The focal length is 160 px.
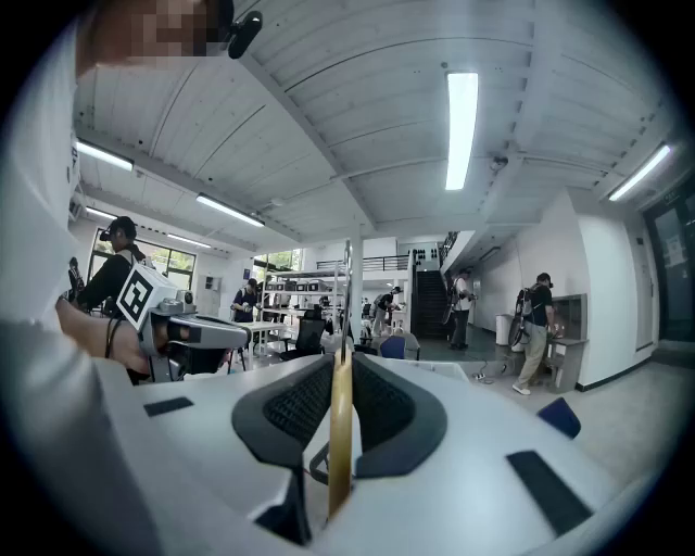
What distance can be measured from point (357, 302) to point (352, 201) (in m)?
1.817

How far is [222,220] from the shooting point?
298.3 centimetres

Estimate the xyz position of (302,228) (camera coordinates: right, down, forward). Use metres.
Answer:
(-1.047, -1.016, 3.543)

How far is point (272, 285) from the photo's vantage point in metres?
3.572

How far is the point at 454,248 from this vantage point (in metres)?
4.374

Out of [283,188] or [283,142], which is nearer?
[283,142]

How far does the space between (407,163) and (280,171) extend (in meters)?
1.558

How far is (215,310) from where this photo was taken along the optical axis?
4487 millimetres

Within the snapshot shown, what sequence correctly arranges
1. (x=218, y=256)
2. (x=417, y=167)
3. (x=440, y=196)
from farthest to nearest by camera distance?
(x=218, y=256)
(x=440, y=196)
(x=417, y=167)

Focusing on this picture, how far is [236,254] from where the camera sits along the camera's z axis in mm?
4960

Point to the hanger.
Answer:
[342, 436]

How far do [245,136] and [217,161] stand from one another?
2.013ft

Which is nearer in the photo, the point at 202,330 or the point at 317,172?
the point at 202,330

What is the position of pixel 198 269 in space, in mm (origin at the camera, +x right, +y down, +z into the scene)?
(-4788, -117, 4115)

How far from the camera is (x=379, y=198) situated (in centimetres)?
241.3

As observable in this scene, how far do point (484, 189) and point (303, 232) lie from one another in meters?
3.652

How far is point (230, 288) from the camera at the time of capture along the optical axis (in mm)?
5005

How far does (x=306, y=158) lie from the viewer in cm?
164.5
